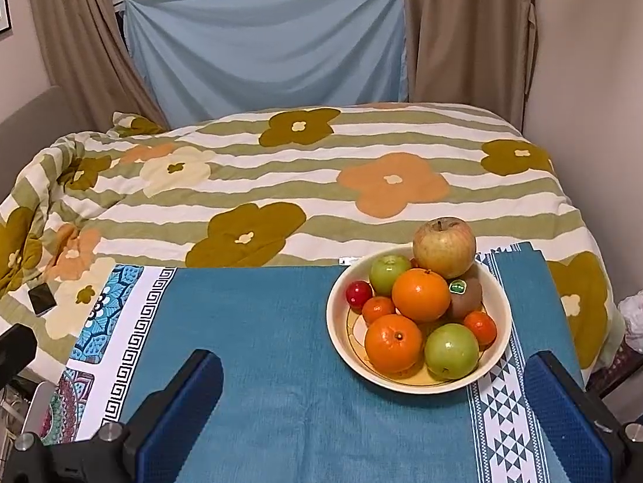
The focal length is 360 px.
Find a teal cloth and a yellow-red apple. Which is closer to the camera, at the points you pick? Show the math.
Teal cloth: at (265, 415), depth ≈ 33.0 cm
Yellow-red apple: at (444, 245), depth ≈ 37.5 cm
Comparison: 33.0 < 37.5
Closer: teal cloth
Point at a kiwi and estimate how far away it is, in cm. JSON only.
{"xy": [466, 295], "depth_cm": 38.0}
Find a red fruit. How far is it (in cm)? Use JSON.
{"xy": [358, 293], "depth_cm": 40.2}
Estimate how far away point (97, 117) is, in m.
1.34
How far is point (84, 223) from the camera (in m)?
0.89
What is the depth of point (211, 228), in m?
0.85
